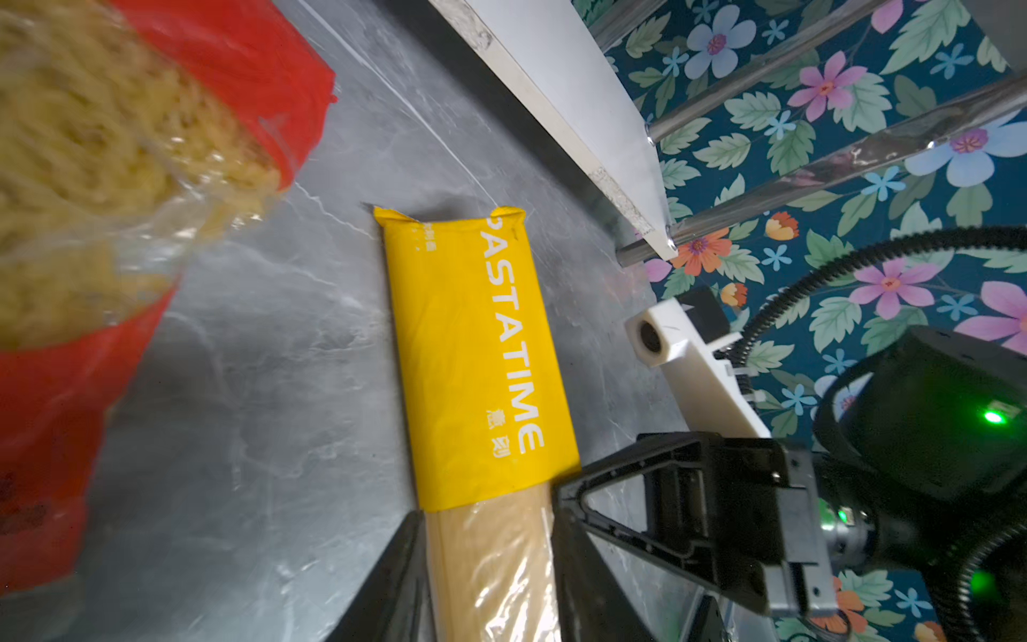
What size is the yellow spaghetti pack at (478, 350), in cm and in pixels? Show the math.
Actual span ≈ 14.3 cm
Edges: (458, 220), (501, 495)
Span in the image = √((501 - 458)² + (495 - 220)²) = 278 px
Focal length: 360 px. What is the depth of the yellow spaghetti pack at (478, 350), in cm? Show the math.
Distance = focal length × actual span / span in the image = 360 × 14.3 / 278 = 18.5 cm
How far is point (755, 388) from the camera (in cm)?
53.2
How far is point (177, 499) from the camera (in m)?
0.119
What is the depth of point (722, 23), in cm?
51.6
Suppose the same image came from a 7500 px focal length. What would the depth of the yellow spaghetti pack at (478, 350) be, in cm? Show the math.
Distance = focal length × actual span / span in the image = 7500 × 14.3 / 278 = 385.8 cm
